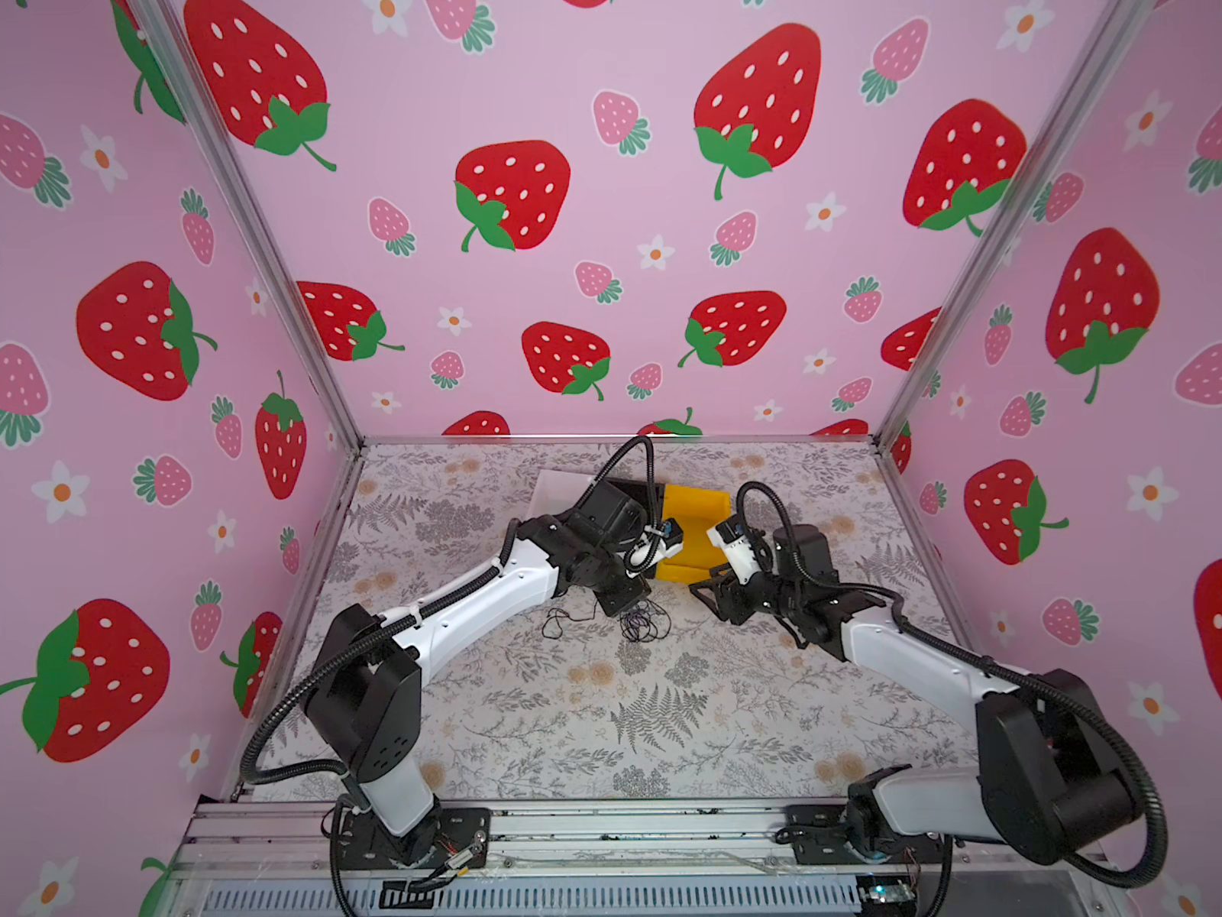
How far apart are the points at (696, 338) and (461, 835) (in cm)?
91.1
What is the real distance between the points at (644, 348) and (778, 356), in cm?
26.6
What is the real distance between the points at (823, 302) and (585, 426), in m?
0.53
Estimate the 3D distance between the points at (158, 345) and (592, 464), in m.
0.75
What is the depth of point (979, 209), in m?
0.90
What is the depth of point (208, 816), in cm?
78.5
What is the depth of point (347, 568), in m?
1.03
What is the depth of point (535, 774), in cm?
81.2
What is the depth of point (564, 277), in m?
1.00
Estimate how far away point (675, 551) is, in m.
0.76
